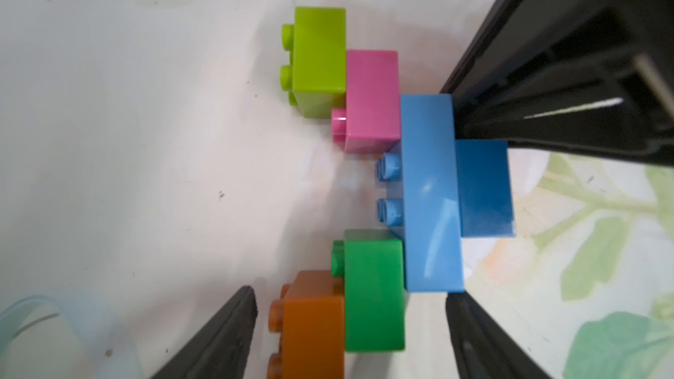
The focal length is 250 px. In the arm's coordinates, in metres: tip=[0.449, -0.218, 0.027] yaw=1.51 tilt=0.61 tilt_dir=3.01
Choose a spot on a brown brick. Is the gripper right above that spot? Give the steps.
Brown brick: at (313, 329)
Spot straight below the gripper: (353, 300)
Gap right in the picture ≈ -0.014 m
Gap up in the picture ≈ -0.004 m
Picture right, in the arm's axes = (cos(yaw), sin(yaw)) = (cos(1.51), sin(1.51)) = (0.061, 0.998)
Picture up, in the arm's axes = (-sin(yaw), cos(yaw)) = (-0.998, 0.061)
Move = gap right * picture right + gap up * picture up = -0.014 * (0.061, 0.998) + (-0.004) * (-0.998, 0.061) = (0.003, -0.014) m
Target = tip + move = (0.449, -0.218) + (0.003, -0.014) = (0.452, -0.232) m
Distance to move = sqrt(0.003^2 + (-0.014)^2) = 0.014 m
Lined up (within 0.02 m)? 0.014 < 0.02, so yes
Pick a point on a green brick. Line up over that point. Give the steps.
Green brick: at (373, 291)
Spot straight below the gripper: (353, 300)
Gap right in the picture ≈ 0.006 m
Gap up in the picture ≈ 0.005 m
Picture right, in the arm's axes = (cos(yaw), sin(yaw)) = (cos(1.51), sin(1.51)) = (0.061, 0.998)
Picture up, in the arm's axes = (-sin(yaw), cos(yaw)) = (-0.998, 0.061)
Move = gap right * picture right + gap up * picture up = 0.006 * (0.061, 0.998) + 0.005 * (-0.998, 0.061) = (-0.005, 0.006) m
Target = tip + move = (0.449, -0.218) + (-0.005, 0.006) = (0.444, -0.212) m
Distance to move = sqrt((-0.005)^2 + 0.006^2) = 0.008 m
Lined up before the move (within 0.02 m)? 0.008 < 0.02, so yes
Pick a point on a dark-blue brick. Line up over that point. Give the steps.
Dark-blue brick: at (484, 190)
Spot straight below the gripper: (353, 300)
Gap right in the picture ≈ 0.048 m
Gap up in the picture ≈ 0.038 m
Picture right, in the arm's axes = (cos(yaw), sin(yaw)) = (cos(1.51), sin(1.51)) = (0.061, 0.998)
Picture up, in the arm's axes = (-sin(yaw), cos(yaw)) = (-0.998, 0.061)
Move = gap right * picture right + gap up * picture up = 0.048 * (0.061, 0.998) + 0.038 * (-0.998, 0.061) = (-0.035, 0.050) m
Target = tip + move = (0.449, -0.218) + (-0.035, 0.050) = (0.414, -0.168) m
Distance to move = sqrt((-0.035)^2 + 0.050^2) = 0.061 m
Lined up before the move (within 0.02 m)? 0.061 >= 0.02, so no
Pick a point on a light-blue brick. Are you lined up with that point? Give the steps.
Light-blue brick: at (429, 194)
Spot straight below the gripper: (353, 300)
Gap right in the picture ≈ 0.027 m
Gap up in the picture ≈ 0.037 m
Picture right, in the arm's axes = (cos(yaw), sin(yaw)) = (cos(1.51), sin(1.51)) = (0.061, 0.998)
Picture up, in the arm's axes = (-sin(yaw), cos(yaw)) = (-0.998, 0.061)
Move = gap right * picture right + gap up * picture up = 0.027 * (0.061, 0.998) + 0.037 * (-0.998, 0.061) = (-0.035, 0.029) m
Target = tip + move = (0.449, -0.218) + (-0.035, 0.029) = (0.414, -0.189) m
Distance to move = sqrt((-0.035)^2 + 0.029^2) = 0.045 m
Lined up (within 0.02 m)? 0.045 >= 0.02, so no
